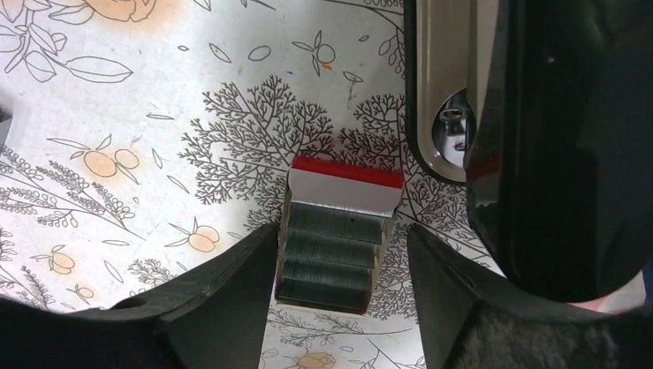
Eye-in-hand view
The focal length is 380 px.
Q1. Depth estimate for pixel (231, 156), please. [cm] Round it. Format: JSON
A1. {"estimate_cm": 14}

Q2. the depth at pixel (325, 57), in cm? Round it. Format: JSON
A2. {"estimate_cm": 12}

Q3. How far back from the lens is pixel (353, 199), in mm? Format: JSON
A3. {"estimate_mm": 132}

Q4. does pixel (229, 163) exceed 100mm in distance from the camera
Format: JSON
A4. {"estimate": true}

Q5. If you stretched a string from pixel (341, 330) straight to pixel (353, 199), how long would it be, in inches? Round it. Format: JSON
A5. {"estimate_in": 3}

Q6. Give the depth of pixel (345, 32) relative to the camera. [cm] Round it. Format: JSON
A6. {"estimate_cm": 11}

